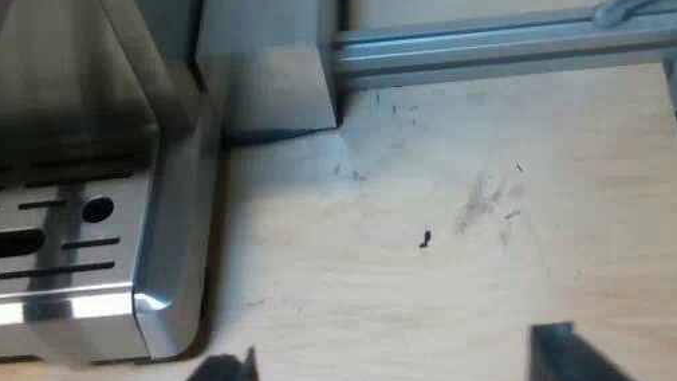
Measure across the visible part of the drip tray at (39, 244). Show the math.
Actual size ≈ 13.2 cm
Edges: (43, 145), (43, 356)
Size in pixels = 356 − 145 = 211 px
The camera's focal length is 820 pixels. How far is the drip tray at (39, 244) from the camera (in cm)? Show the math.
Depth = focal length × actual size ÷ size in pixels = 820 × 13.2 ÷ 211 = 51.3 cm
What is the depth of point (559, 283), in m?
0.47
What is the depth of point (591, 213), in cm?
49.5
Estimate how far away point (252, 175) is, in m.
0.55
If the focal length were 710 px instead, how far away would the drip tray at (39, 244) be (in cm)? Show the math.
Depth = focal length × actual size ÷ size in pixels = 710 × 13.2 ÷ 211 = 44.4 cm
